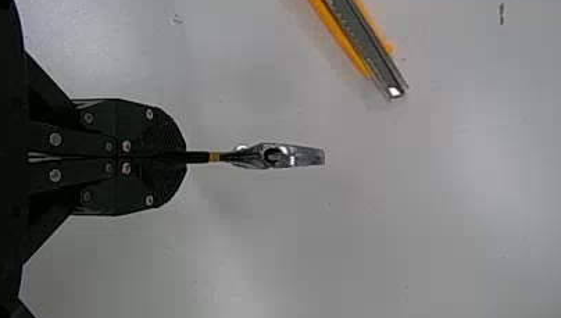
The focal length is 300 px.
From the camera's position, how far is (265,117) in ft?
0.778

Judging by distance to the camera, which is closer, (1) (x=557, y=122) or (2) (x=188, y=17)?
(2) (x=188, y=17)

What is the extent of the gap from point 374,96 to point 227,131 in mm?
123

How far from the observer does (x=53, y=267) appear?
237 mm

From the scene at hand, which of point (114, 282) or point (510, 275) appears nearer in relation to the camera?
point (114, 282)

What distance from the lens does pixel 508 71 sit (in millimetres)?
260

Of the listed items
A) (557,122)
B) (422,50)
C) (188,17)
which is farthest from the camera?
(557,122)

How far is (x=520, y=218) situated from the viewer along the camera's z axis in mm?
293

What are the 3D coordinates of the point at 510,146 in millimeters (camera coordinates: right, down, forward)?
(212, -12, 275)

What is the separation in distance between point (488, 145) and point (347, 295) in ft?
0.619

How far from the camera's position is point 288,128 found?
0.793ft

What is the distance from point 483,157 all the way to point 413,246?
0.104 m

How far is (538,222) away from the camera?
297 millimetres

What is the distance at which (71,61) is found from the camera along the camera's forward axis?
0.209m

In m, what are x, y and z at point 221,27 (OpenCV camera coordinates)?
(-0.043, -0.097, 0.219)

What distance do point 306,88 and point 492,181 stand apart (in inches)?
7.83

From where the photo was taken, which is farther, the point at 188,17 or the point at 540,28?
the point at 540,28

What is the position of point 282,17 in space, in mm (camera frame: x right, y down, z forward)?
(2, -106, 224)

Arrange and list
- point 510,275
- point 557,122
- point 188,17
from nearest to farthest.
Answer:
point 188,17 → point 557,122 → point 510,275

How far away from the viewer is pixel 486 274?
301 mm

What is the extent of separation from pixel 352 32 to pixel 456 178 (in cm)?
16.5

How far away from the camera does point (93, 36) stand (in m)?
0.208

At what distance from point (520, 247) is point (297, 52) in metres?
0.294
